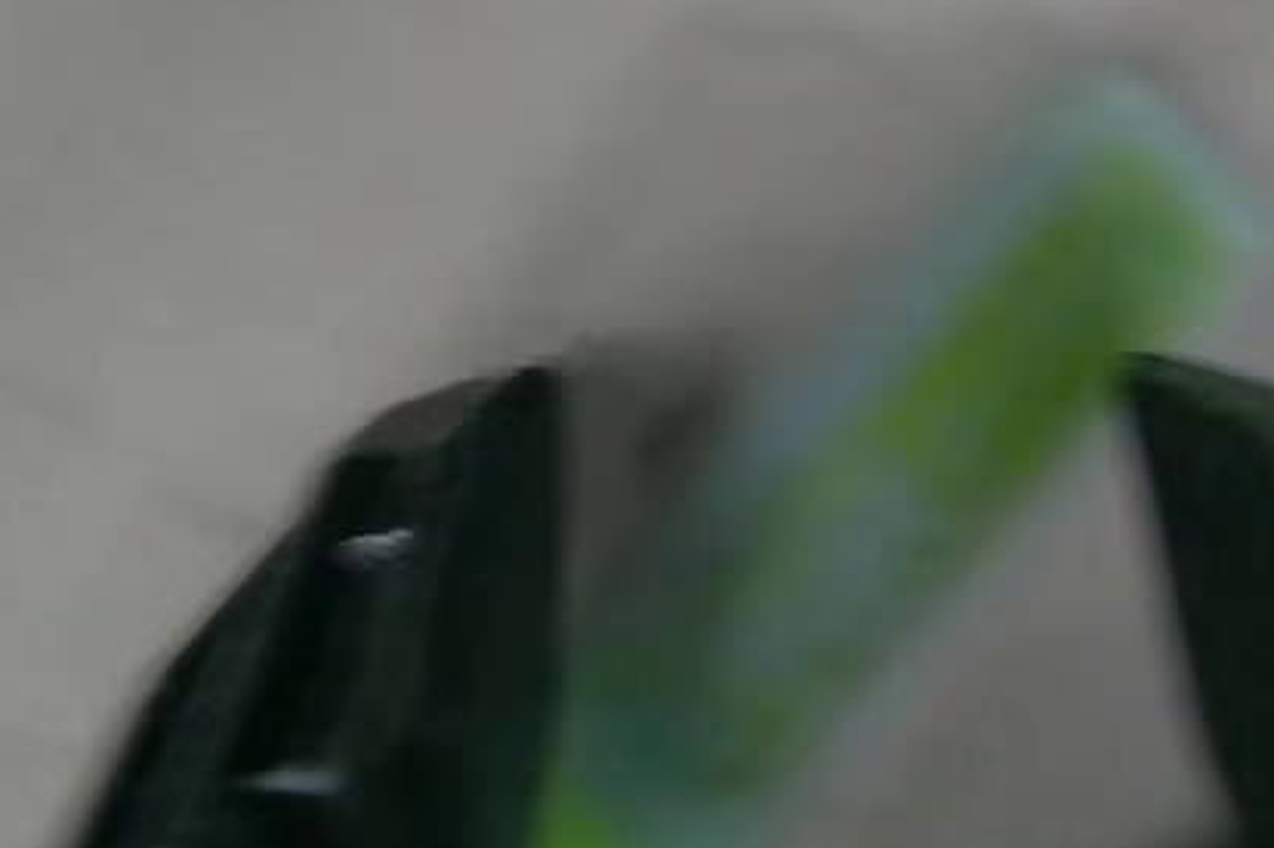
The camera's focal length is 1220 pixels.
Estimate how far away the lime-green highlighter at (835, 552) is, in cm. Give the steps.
Actual size ≈ 2.4 cm
Edge pixels: (713, 447), (916, 622)
Size in pixels = √((916 - 713)² + (622 - 447)²) = 268 px
Distance = focal length · actual size / size in pixels = 1220 · 2.4 / 268 = 10.9 cm
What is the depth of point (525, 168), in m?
0.118
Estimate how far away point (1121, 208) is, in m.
0.117
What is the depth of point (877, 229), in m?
0.116
